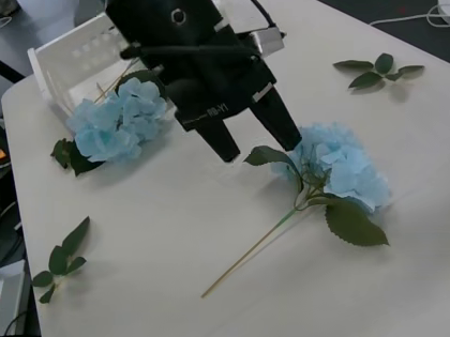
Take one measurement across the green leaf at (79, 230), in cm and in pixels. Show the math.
Real span ≈ 6.4 cm
Endpoints: (65, 252), (89, 217)
Span in pixels = sqrt((89 - 65)^2 + (252 - 217)^2) = 42 px
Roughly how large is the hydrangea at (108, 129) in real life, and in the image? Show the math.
Real span ≈ 16.9 cm
Endpoints: (76, 144), (166, 103)
Span in pixels = sqrt((166 - 76)^2 + (144 - 103)^2) = 99 px
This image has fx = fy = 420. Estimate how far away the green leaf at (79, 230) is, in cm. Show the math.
Distance from the camera = focal length * real span / span in pixels = 420 * 6.4 / 42 = 64.0 cm
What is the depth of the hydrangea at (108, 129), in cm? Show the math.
Distance from the camera = focal length * real span / span in pixels = 420 * 16.9 / 99 = 71.7 cm
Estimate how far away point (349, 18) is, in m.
0.84
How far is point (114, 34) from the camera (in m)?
0.95
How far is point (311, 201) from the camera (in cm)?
54.1
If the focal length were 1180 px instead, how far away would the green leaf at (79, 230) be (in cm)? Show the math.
Distance from the camera = focal length * real span / span in pixels = 1180 * 6.4 / 42 = 179.8 cm
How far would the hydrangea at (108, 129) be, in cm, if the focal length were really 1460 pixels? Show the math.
Distance from the camera = focal length * real span / span in pixels = 1460 * 16.9 / 99 = 249.2 cm
